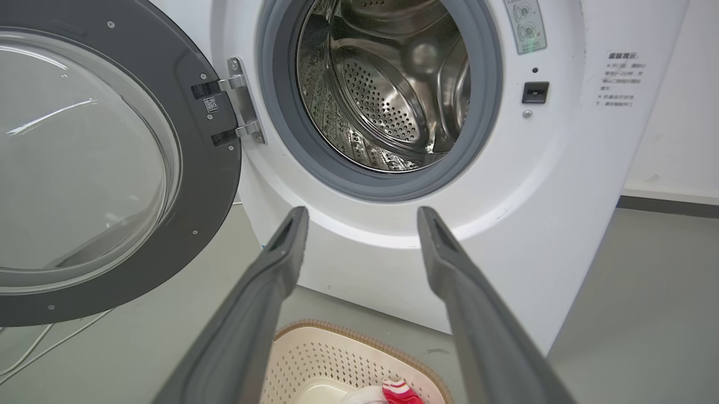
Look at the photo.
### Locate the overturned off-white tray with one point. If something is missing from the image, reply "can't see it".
can't see it

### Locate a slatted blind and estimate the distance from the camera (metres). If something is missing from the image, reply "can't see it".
can't see it

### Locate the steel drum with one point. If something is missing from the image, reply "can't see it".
(387,94)

